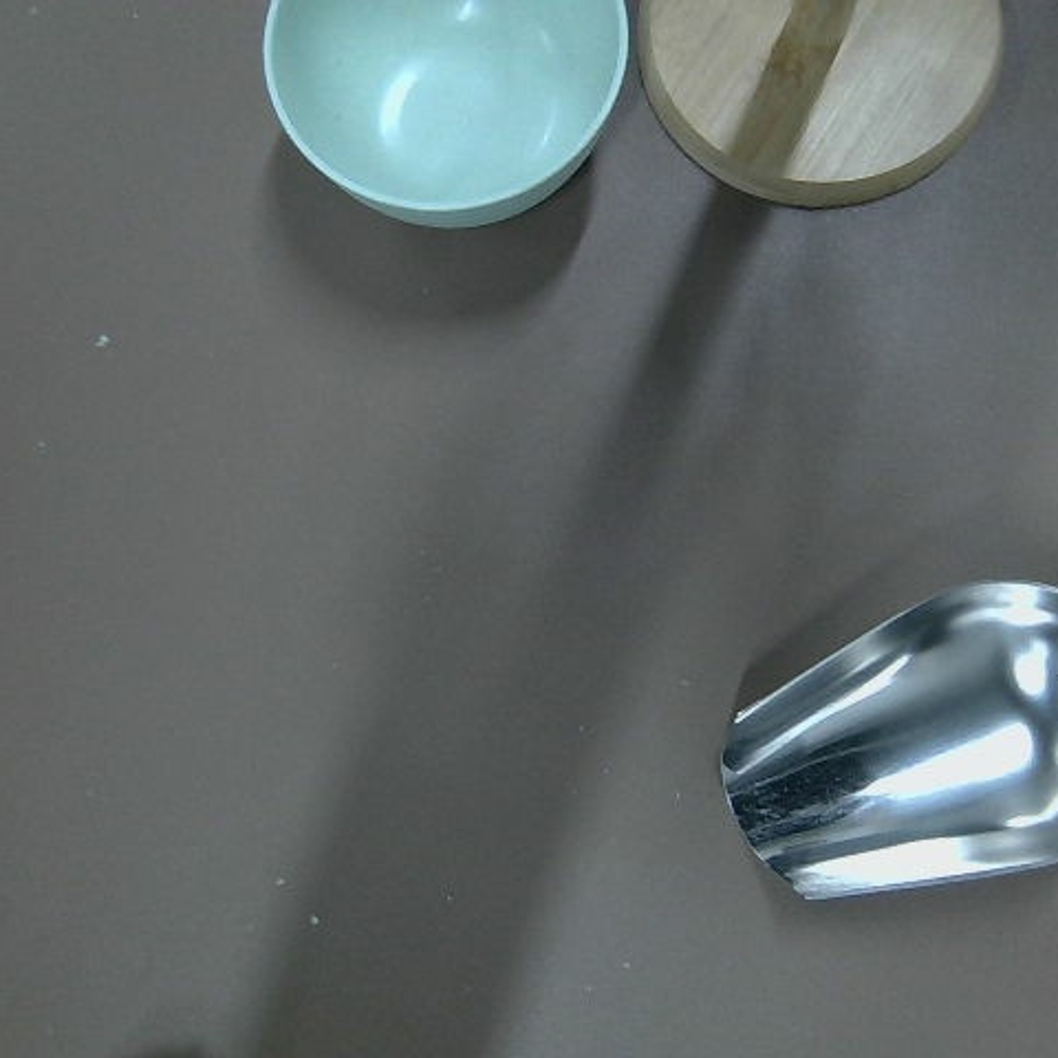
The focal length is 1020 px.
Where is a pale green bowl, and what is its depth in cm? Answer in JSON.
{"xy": [444, 100], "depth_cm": 42.3}
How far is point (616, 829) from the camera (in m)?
0.39
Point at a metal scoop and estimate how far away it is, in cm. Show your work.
Pixel: (955, 739)
Edges: (987, 582), (1030, 870)
Span in the image = sqrt((1030 - 987)^2 + (870 - 582)^2) = 291 px
Actual span: about 10.1 cm
Distance from the camera = focal length * actual span / span in the image = 1020 * 10.1 / 291 = 35.4 cm
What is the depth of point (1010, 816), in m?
0.36
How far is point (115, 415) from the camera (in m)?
0.42
